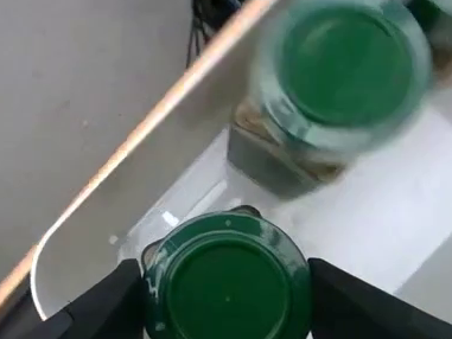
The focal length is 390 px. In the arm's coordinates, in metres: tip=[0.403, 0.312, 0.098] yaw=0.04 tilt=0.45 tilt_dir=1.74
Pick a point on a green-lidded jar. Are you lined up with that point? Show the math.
Green-lidded jar: at (222, 299)
Where the gripper would land: (222, 283)
Offset right in the picture ≈ 0.000 m
Offset up in the picture ≈ -0.003 m
Picture right, in the arm's axes = (cos(yaw), sin(yaw)) = (cos(0.04), sin(0.04)) = (0.999, 0.040)
Picture up, in the arm's axes = (-sin(yaw), cos(yaw)) = (-0.040, 0.999)
Move = offset right * picture right + offset up * picture up = 0.000 * (0.999, 0.040) + (-0.003) * (-0.040, 0.999) = (0.000, -0.003) m
Target = tip + move = (0.403, 0.312) + (0.000, -0.003) = (0.403, 0.309) m
Distance to move = sqrt(0.000^2 + (-0.003)^2) = 0.003 m
Lined up (within 0.02 m)? 0.003 < 0.02, so yes
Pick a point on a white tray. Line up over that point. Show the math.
White tray: at (445, 190)
Where the gripper would land: (222, 283)
Offset right in the picture ≈ 0.116 m
Offset up in the picture ≈ 0.040 m
Picture right, in the arm's axes = (cos(yaw), sin(yaw)) = (cos(0.04), sin(0.04)) = (0.999, 0.040)
Picture up, in the arm's axes = (-sin(yaw), cos(yaw)) = (-0.040, 0.999)
Move = offset right * picture right + offset up * picture up = 0.116 * (0.999, 0.040) + 0.040 * (-0.040, 0.999) = (0.114, 0.045) m
Target = tip + move = (0.403, 0.312) + (0.114, 0.045) = (0.517, 0.357) m
Distance to move = sqrt(0.114^2 + 0.045^2) = 0.123 m
Lined up before the move (within 0.02 m)? 0.123 >= 0.02, so no
